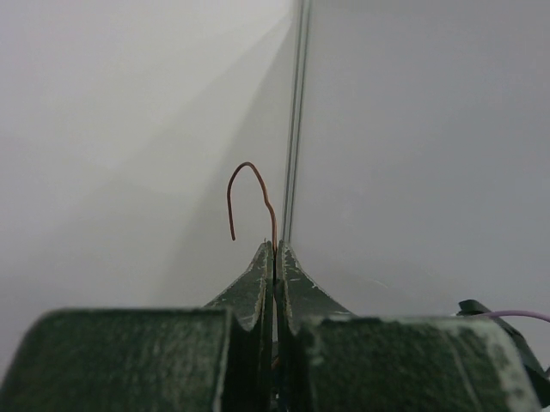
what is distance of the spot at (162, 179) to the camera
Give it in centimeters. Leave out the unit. 78.4
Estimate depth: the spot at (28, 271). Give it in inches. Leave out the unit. 24.8
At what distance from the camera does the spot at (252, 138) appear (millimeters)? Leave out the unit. 954
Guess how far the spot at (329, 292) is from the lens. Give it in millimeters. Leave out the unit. 1131
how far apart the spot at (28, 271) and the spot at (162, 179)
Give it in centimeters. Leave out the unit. 31.5
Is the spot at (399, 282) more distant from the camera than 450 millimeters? Yep.
